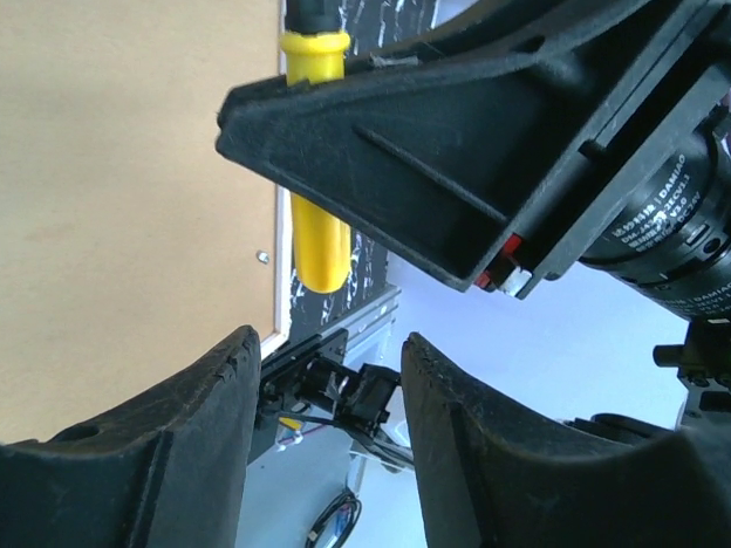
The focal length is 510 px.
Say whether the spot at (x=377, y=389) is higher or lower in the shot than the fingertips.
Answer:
lower
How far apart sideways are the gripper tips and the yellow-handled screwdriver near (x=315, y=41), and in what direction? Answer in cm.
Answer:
0.3 left
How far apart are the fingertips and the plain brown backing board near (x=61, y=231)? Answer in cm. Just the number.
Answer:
21.8
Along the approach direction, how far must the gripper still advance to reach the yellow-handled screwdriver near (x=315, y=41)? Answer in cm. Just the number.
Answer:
4.5
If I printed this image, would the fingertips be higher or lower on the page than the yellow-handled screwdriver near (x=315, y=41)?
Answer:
lower
